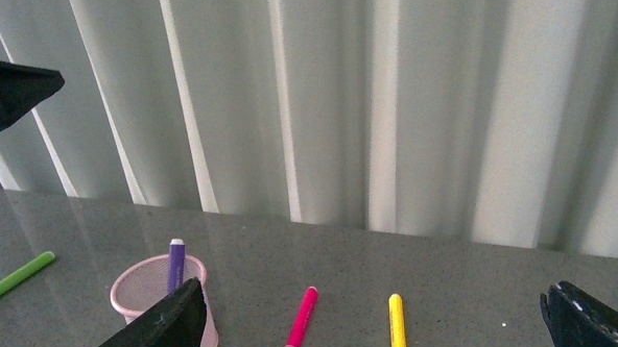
(1) Sweeping the purple pen at column 177, row 249 away from the pink pen at column 295, row 338 means moving it which way in the image, left or right?
Solution: Left
(2) In pixel coordinates where y counts downward from the top row, which of the pink pen at column 295, row 338 or the purple pen at column 177, row 249 has the larger y value?
Solution: The pink pen
(3) Would pulling the purple pen at column 177, row 249 toward the pink pen at column 295, row 338 mean dragging it to the left in the image?
Solution: No
